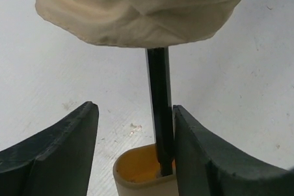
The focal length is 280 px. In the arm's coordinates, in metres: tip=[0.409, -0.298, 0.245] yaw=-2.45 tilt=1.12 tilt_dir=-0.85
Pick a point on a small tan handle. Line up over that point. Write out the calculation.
Small tan handle: pixel (144, 181)
Where the gripper would land: (151, 130)
Offset right in the image ≈ 0.007 m (measured parallel to the ground, though from here the point appears left of the landing spot)
Offset up in the image ≈ -0.036 m
Image right, in the arm's axes = (cos(yaw), sin(yaw)) = (cos(-2.45), sin(-2.45)) = (-0.770, -0.638)
Image up, in the arm's axes = (-sin(yaw), cos(yaw)) = (0.638, -0.770)
Move = offset right × image right + offset up × image up = 0.007 × (-0.770, -0.638) + (-0.036) × (0.638, -0.770) = (-0.028, 0.023) m
Target = tip + move = (0.409, -0.298) + (-0.028, 0.023) = (0.381, -0.275) m
Distance to move = √((-0.028)² + 0.023²) = 0.036 m
Lined up before the move (within 0.02 m)? 0.036 ≥ 0.02, so no
